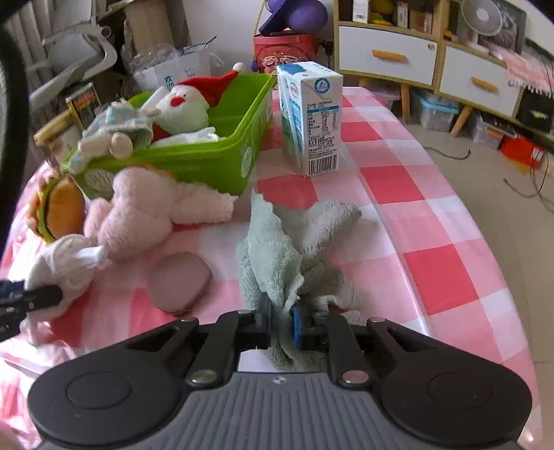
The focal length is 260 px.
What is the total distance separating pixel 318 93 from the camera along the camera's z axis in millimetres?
188

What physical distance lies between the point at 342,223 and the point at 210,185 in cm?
12.5

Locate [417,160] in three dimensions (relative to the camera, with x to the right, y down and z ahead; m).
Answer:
(0.164, -0.095, 0.264)

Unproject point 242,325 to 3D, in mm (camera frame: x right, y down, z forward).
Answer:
(-14, 31, 92)

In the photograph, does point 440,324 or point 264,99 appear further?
point 264,99

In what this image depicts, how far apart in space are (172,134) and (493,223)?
84.6cm

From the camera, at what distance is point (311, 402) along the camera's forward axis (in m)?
0.05

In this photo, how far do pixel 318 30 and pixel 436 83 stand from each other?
49.4 cm

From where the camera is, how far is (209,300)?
0.582 ft

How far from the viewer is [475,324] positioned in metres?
0.14

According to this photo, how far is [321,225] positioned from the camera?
0.18 m

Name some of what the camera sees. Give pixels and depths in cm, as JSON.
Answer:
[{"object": "pale green fluffy towel", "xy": [277, 256], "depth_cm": 13.6}, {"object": "milk carton", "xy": [312, 118], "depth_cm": 20.4}, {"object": "Santa plush", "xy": [184, 107], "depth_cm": 27.4}]

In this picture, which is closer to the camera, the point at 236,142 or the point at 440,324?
the point at 440,324

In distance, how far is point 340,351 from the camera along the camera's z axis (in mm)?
68

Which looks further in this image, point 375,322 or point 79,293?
point 79,293

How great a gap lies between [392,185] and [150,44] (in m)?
1.38

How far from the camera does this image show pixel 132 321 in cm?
16.8

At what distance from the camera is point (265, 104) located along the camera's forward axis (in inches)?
10.48
